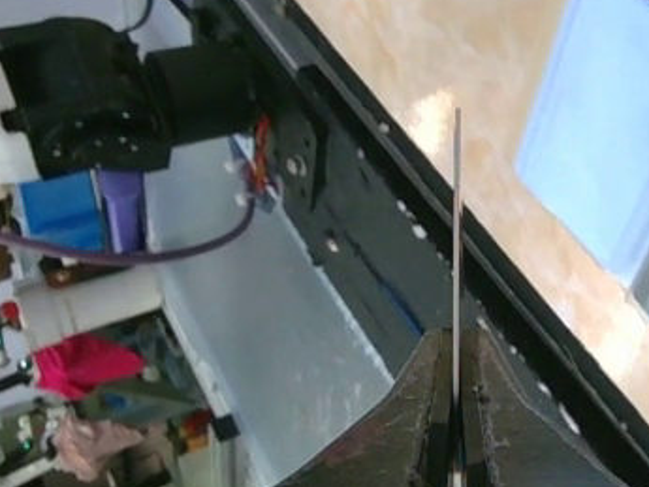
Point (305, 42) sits 485 millimetres from the camera.
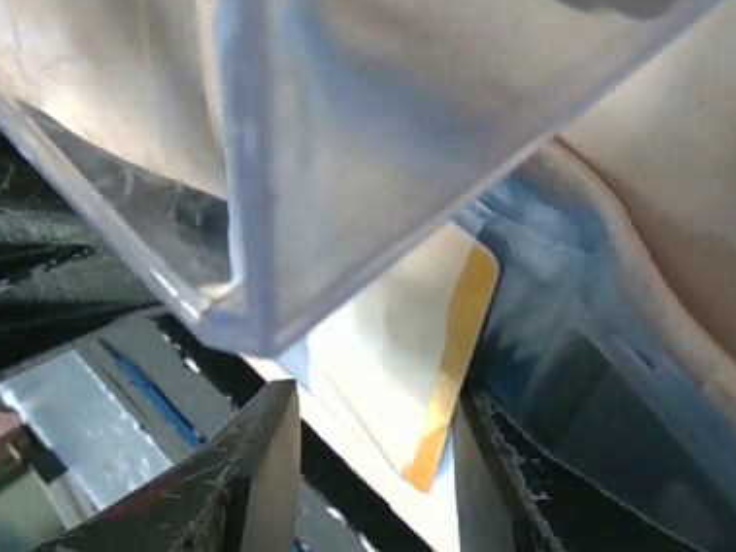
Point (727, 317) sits 100 millimetres from the camera.
